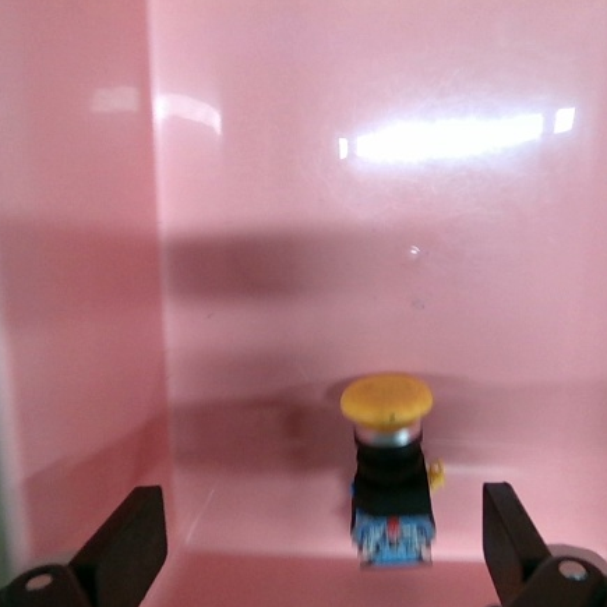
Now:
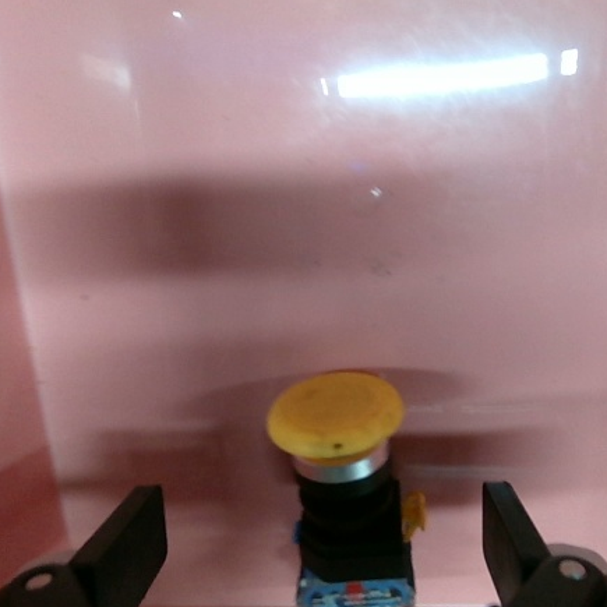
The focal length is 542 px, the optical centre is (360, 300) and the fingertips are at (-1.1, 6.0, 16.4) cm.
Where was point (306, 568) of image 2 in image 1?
[359, 509]
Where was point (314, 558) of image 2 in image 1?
[365, 502]
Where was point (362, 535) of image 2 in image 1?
[400, 486]
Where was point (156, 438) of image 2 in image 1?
[253, 415]
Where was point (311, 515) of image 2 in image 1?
[365, 470]
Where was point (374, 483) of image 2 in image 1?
[411, 450]
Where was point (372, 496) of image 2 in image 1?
[409, 459]
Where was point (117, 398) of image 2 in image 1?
[226, 387]
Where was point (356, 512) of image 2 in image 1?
[397, 470]
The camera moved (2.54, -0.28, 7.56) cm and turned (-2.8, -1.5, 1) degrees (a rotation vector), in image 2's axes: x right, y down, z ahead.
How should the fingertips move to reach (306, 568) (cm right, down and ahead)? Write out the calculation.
Same point in image 1: (359, 509)
Lens distortion: small
Without the rotation = (359, 509) rotated by (2.8, 1.5, -1) degrees = (376, 479)
Disparity in y = 479 - 568 = -89 px
Pixels from centre = 479 - 300 = 179 px
Depth = (focal length * move down - pixels from centre * move ahead) / disparity = (542 * (-0.28) - 179 * 7.56) / (-89) = (-151.76 - 1353.24) / (-89) = -1505 / (-89) = 16.9 cm
Right of the camera = (x - centre x) * depth / focal length = (306 - 360) * 16.9 / 542 = -1.7 cm
Down from the camera = (y - centre y) * depth / focal length = (568 - 300) * 16.9 / 542 = 8.4 cm
From the fingertips = (right, down, depth) - fingertips = (-1.7, 8.4, 16.9) - (-1.1, 6.0, 16.4) = (-0.6, 2.4, 0.5) cm
Between the fingers? no
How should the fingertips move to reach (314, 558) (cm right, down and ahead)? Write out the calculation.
Same point in image 1: (365, 502)
Lens distortion: small
Without the rotation = (365, 502) rotated by (2.8, 1.5, -1) degrees = (382, 472)
Disparity in y = 472 - 558 = -86 px
Pixels from centre = 472 - 300 = 172 px
Depth = (focal length * move down - pixels from centre * move ahead) / disparity = (542 * (-0.28) - 172 * 7.56) / (-86) = (-151.76 - 1300.32) / (-86) = -1452.08 / (-86) = 16.9 cm
Right of the camera = (x - centre x) * depth / focal length = (314 - 360) * 16.9 / 542 = -1.4 cm
Down from the camera = (y - centre y) * depth / focal length = (558 - 300) * 16.9 / 542 = 8.0 cm
From the fingertips = (right, down, depth) - fingertips = (-1.4, 8.0, 16.9) - (-1.1, 6.0, 16.4) = (-0.3, 2.0, 0.5) cm
Between the fingers? no
